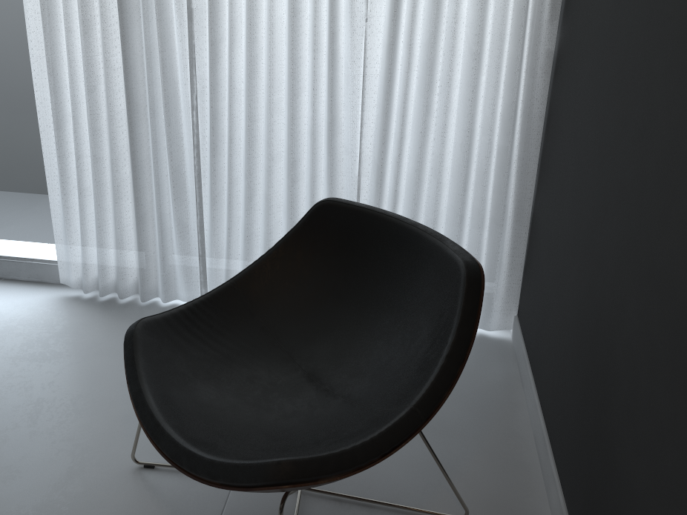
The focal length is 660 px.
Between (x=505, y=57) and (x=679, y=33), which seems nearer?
(x=679, y=33)

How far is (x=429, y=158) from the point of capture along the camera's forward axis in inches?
91.8

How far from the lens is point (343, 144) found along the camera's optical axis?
2347 millimetres

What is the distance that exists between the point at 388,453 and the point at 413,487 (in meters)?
0.53

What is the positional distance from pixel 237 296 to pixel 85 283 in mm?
1088

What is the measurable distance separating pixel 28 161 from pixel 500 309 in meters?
1.98

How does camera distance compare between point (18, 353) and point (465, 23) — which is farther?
point (18, 353)

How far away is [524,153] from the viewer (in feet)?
7.44

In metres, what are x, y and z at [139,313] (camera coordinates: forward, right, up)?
(2.62, -0.81, -0.22)

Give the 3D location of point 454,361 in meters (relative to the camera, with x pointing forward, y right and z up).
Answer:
(1.49, 0.25, -0.23)

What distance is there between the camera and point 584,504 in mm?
1547

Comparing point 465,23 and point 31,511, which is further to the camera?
point 465,23

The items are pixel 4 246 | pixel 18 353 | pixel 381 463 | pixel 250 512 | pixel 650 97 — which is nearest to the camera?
pixel 650 97

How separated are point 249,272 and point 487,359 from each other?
3.28 feet

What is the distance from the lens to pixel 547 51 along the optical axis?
2108 mm

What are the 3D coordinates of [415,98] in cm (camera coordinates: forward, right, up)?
(226, 25, 56)

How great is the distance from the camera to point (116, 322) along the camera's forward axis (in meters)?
2.56

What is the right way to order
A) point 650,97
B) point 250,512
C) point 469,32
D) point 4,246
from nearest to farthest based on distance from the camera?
point 650,97
point 250,512
point 469,32
point 4,246

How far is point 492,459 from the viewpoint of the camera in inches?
77.7

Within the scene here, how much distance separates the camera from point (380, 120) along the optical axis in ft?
7.41

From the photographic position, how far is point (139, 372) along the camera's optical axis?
63.1 inches

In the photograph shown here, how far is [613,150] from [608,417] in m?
0.58

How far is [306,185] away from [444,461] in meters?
1.07
